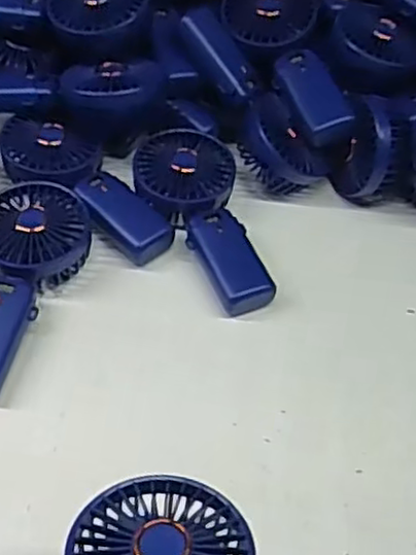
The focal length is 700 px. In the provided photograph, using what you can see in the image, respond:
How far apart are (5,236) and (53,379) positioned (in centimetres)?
12.1

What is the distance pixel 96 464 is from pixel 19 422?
0.220 feet

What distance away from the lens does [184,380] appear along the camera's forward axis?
1.672ft

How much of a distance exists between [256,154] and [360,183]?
0.312 feet

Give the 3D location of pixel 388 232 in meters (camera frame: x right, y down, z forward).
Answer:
(0.165, -0.041, 0.637)

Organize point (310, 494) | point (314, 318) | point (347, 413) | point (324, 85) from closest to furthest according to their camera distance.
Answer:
point (310, 494)
point (347, 413)
point (314, 318)
point (324, 85)

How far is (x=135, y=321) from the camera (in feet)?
1.780

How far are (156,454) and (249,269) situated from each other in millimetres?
167

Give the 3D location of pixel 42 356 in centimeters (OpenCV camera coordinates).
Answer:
(-12.3, 5.9, 52.3)

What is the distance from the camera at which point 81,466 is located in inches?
18.18

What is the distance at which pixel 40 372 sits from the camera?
514 millimetres

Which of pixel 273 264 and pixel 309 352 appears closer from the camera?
pixel 309 352

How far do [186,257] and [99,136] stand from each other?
0.137 meters

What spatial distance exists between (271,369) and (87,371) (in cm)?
13.7

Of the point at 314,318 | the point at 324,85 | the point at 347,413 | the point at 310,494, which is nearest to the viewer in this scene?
the point at 310,494

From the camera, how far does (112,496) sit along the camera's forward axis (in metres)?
0.343

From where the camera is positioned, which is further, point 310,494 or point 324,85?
point 324,85

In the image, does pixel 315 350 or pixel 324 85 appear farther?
pixel 324 85

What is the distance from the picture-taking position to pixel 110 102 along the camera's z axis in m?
0.597

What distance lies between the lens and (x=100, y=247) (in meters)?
0.594

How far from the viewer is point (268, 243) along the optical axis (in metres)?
0.610

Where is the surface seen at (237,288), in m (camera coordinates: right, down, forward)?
(0.023, 0.009, 0.541)

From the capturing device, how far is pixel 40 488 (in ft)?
1.488
